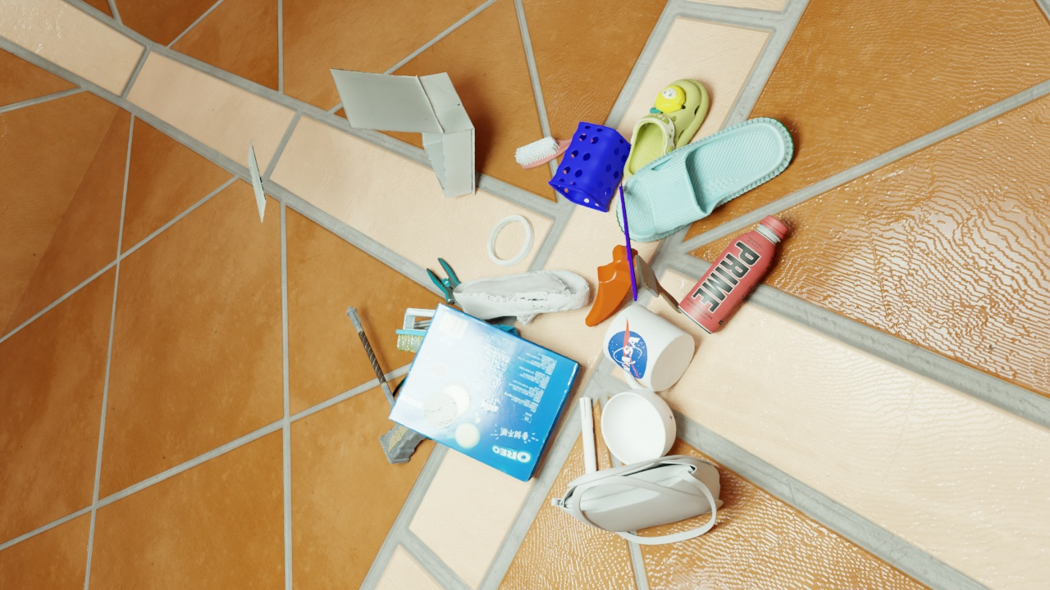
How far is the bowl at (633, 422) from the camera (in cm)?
103.6
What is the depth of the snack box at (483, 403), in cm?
115.2
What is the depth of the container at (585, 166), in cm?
121.1
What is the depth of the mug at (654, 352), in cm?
106.2
